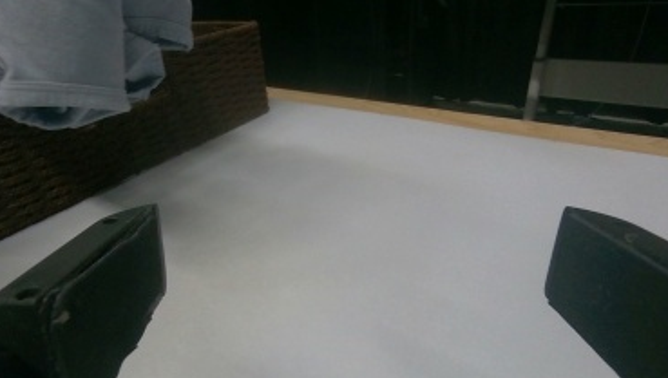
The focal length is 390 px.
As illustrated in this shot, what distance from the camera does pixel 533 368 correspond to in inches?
7.86

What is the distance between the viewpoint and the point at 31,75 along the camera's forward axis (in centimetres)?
21.5

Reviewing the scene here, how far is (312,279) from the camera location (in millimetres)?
264

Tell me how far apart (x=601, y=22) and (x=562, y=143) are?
1563 millimetres

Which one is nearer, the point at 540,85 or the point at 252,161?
the point at 252,161

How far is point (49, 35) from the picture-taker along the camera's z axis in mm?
217

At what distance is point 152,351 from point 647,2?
1968 mm

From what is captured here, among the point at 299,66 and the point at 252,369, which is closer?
the point at 252,369

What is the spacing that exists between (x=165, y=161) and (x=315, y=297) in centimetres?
28.1

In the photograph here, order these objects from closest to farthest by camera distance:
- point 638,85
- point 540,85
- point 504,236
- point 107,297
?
1. point 107,297
2. point 504,236
3. point 638,85
4. point 540,85

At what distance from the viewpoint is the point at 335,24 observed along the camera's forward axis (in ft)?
5.597

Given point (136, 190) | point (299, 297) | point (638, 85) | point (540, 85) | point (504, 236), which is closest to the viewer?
point (299, 297)

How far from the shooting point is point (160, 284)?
0.282ft

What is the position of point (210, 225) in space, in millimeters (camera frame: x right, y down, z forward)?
(-104, 31, 326)

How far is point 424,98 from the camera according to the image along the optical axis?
2.054m

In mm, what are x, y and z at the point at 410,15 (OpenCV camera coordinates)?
(324, -747, 1724)

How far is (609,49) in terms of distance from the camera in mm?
1638

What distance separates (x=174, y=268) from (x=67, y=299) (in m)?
0.239

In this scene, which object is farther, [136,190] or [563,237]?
[136,190]

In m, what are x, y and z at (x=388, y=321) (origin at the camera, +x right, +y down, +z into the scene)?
(0.032, 0.078, 0.231)

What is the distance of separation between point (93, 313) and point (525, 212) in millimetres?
313

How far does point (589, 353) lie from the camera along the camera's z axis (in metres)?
0.204

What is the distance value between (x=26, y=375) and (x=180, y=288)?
0.714ft
